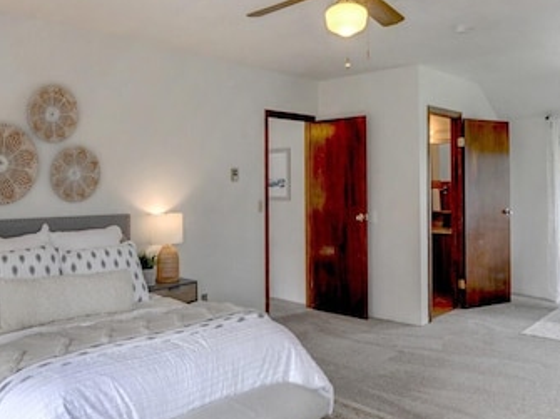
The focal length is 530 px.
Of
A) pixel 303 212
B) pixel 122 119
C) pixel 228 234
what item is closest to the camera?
pixel 122 119

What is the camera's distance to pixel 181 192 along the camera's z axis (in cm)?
470

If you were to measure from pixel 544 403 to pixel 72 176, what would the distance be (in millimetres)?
3614

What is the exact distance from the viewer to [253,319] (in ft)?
9.27

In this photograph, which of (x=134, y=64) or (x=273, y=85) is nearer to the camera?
(x=134, y=64)

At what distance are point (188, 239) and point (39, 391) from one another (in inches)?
110

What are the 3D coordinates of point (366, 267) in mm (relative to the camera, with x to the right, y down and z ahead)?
(927, 619, 5640)

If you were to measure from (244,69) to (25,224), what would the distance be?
8.22 ft

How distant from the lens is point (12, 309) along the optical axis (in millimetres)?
2868

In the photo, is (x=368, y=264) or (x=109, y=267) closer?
(x=109, y=267)

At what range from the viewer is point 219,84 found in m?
4.96

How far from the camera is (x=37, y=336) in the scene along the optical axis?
2624mm

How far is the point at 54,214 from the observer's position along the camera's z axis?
3925mm

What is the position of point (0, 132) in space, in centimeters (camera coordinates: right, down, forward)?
(-189, -52, 362)

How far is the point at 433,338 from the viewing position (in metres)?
4.83

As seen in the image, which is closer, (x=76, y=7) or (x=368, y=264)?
(x=76, y=7)

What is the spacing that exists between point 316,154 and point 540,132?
275 centimetres

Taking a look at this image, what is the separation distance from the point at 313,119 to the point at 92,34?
262 cm

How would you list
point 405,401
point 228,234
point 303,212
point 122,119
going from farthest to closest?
point 303,212 > point 228,234 > point 122,119 > point 405,401

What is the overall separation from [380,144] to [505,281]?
2407mm

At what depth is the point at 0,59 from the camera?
363 cm

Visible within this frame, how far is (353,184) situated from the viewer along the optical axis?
18.7ft

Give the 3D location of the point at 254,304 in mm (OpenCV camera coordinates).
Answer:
(-246, 942, 5287)
